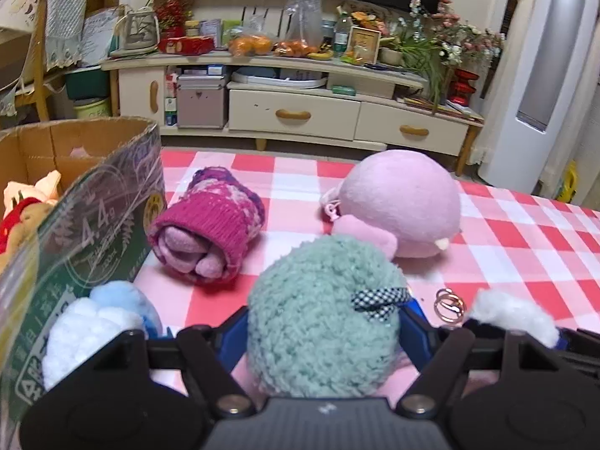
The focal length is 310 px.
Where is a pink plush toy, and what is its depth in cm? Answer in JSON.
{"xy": [397, 200], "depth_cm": 23.7}
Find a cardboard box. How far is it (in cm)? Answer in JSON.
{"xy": [89, 242], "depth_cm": 14.3}
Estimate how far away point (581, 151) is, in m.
1.35
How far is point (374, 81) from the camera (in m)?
1.17
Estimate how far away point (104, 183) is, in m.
0.15
